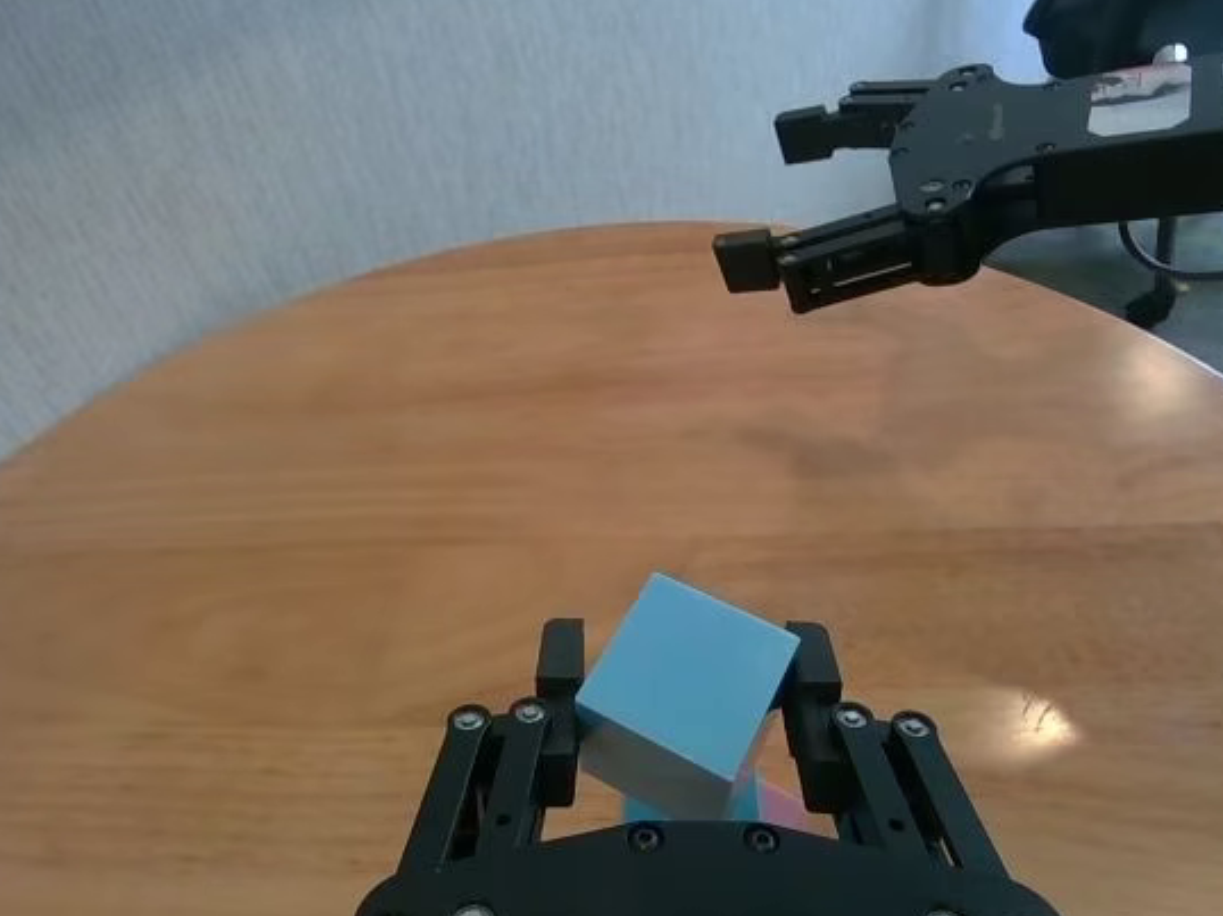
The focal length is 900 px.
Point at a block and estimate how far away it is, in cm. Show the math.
Pixel: (676, 696)
Edges: (634, 797), (725, 603)
Span in pixels = √((725 − 634)² + (797 − 603)²) = 214 px
True span ≈ 3.9 cm
Distance from the camera = focal length × true span / span in pixels = 900 × 3.9 / 214 = 16.4 cm
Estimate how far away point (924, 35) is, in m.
1.335
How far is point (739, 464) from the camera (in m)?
0.349
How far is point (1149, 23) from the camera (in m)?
1.307
